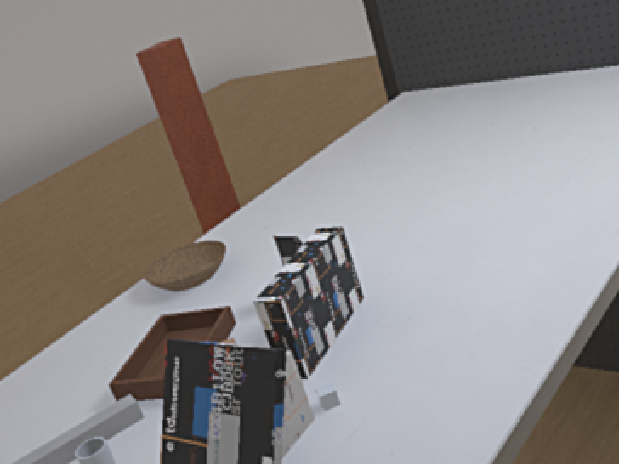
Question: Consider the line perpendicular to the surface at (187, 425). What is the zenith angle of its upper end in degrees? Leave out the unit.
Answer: 57

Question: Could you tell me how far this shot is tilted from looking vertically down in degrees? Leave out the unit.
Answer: 68

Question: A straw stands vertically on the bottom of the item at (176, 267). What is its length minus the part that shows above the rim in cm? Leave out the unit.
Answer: 2.6

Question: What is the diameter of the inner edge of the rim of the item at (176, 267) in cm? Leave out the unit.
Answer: 13.1

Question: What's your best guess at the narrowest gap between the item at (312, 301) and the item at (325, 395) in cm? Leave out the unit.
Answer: 4.8

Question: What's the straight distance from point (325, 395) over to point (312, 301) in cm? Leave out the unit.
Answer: 12.1

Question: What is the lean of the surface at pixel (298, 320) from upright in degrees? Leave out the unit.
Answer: 1

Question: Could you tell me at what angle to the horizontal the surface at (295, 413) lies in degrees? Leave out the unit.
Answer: 90

